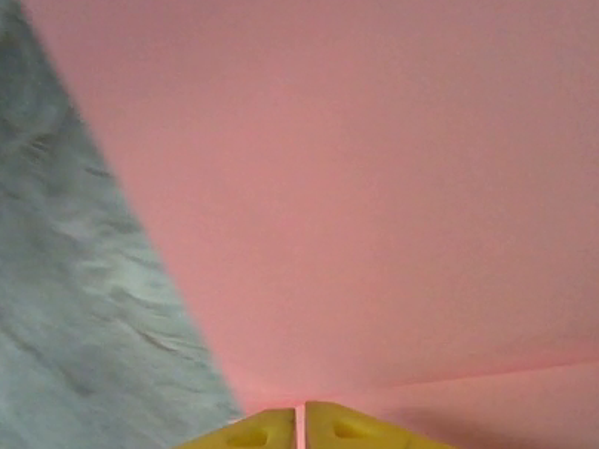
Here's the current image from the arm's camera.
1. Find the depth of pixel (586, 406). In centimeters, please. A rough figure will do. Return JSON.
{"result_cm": 8}
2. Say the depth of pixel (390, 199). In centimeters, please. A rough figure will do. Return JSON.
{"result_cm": 10}
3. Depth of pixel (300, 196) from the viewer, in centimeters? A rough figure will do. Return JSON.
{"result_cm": 11}
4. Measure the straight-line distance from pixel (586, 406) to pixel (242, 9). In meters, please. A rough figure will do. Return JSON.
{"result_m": 0.09}
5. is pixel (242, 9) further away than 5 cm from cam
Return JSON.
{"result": true}
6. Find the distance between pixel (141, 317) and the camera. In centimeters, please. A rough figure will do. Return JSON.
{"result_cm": 19}
